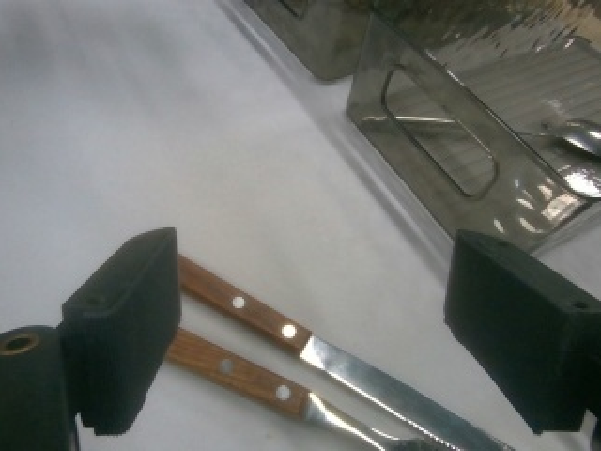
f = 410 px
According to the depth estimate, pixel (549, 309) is 72mm from the camera.
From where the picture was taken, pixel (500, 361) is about 85mm away.
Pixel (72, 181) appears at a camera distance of 231mm.
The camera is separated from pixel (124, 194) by 231mm.
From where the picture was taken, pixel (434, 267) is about 230mm away.
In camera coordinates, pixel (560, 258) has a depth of 245mm.
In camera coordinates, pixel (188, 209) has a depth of 231mm.
